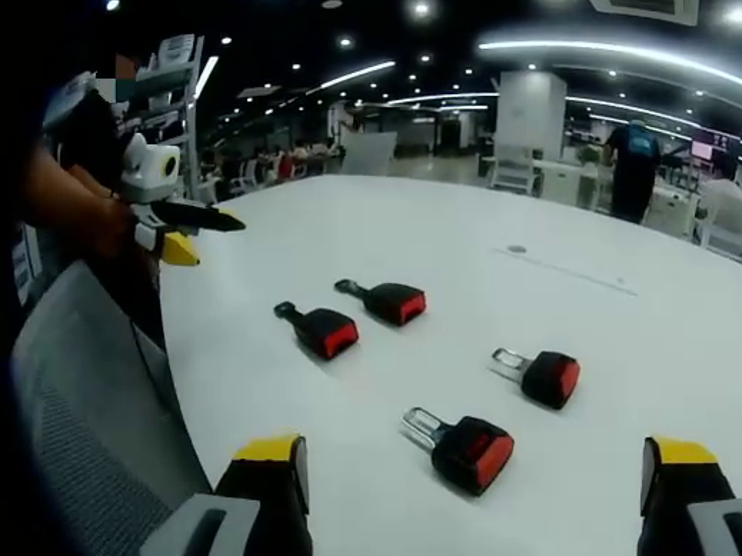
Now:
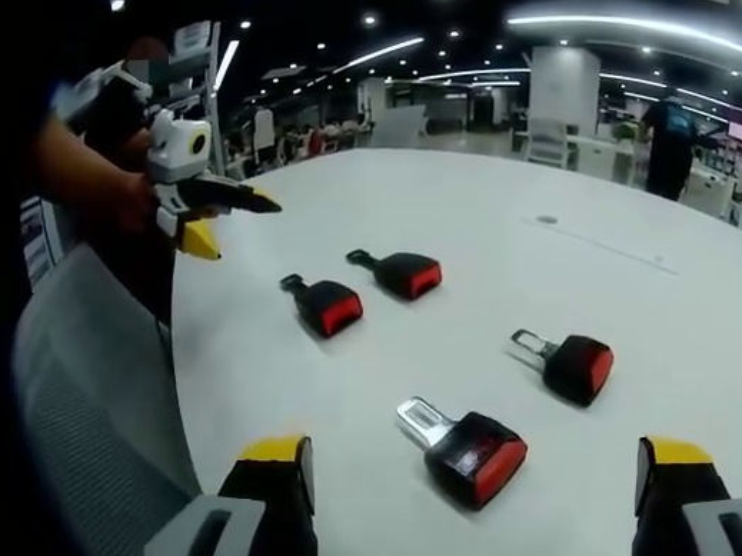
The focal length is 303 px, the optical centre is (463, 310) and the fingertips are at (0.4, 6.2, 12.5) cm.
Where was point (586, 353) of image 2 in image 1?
[556, 366]
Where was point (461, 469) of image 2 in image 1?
[463, 461]
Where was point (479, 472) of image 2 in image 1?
[478, 462]
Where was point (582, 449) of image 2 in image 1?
[560, 444]
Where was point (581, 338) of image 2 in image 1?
[551, 353]
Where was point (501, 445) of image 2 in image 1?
[493, 440]
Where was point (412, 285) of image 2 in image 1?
[401, 312]
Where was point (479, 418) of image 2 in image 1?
[473, 420]
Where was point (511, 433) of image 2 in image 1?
[500, 431]
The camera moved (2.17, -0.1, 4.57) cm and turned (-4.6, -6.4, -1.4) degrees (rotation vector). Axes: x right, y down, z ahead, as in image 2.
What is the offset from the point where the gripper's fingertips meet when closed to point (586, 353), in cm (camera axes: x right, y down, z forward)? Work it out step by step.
Same point in image 1: (556, 366)
Lens distortion: small
Corrected for the turn = (556, 366) rotated by (4.6, 6.4, 1.4) degrees = (592, 346)
Parallax in y = 346 - 353 = -7 px, too small to triangulate
Depth ≈ 23.5 cm
Right of the camera ≈ 10.2 cm
Down from the camera ≈ 3.6 cm
Offset = (right, down, depth) - fingertips = (10.2, 3.6, 23.5) - (0.4, 6.2, 12.5) = (9.8, -2.6, 11.0) cm
If I closed now, would that point be between the fingertips? no
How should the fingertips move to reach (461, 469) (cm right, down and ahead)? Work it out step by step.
Same point in image 1: (463, 461)
Lens distortion: noticeable, but triangulation still works here
Corrected for the turn = (463, 461) rotated by (4.6, 6.4, 1.4) degrees = (493, 433)
Parallax in y = 433 - 469 = -36 px
Pixels from centre = 433 - 310 = 123 px
Depth = (focal length × move down - pixels from centre × move ahead) / parallax = (303 × (-0.1) - 123 × 4.57) / (-36) = (-30.3 - 562.11) / (-36) = -592.41 / (-36) = 16.5 cm
Right of the camera ≈ -0.1 cm
Down from the camera ≈ 9.7 cm
Offset = (right, down, depth) - fingertips = (-0.1, 9.7, 16.5) - (0.4, 6.2, 12.5) = (-0.5, 3.5, 4.0) cm
If I closed now, would that point be between the fingertips? no
